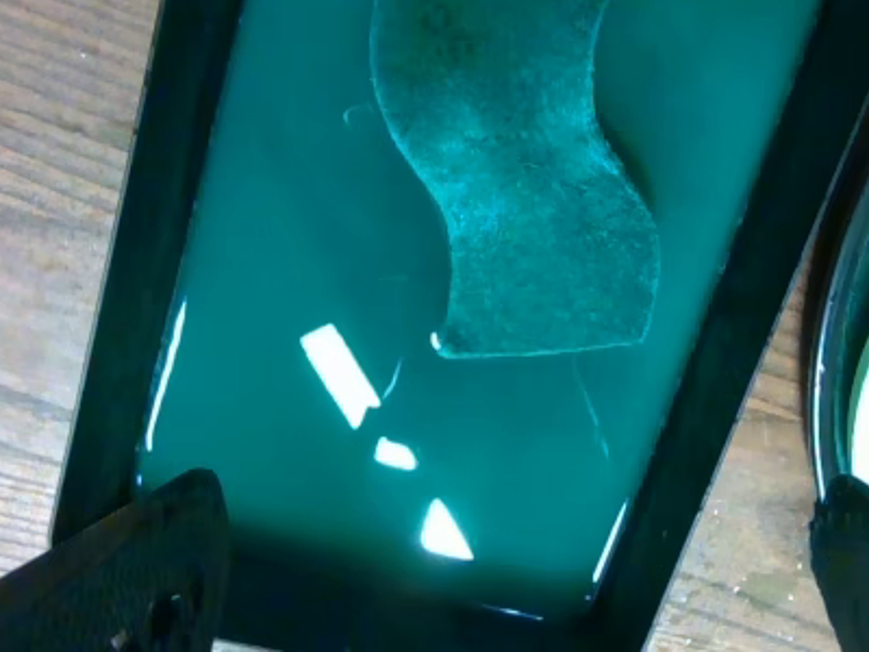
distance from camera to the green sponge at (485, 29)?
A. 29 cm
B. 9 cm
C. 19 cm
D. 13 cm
C. 19 cm

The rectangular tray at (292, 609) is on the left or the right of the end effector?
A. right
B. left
B. left

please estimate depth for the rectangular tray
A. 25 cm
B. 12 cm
A. 25 cm

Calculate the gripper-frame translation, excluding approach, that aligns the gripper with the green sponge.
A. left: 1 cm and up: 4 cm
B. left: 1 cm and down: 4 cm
A. left: 1 cm and up: 4 cm

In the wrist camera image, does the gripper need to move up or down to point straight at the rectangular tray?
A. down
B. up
A. down

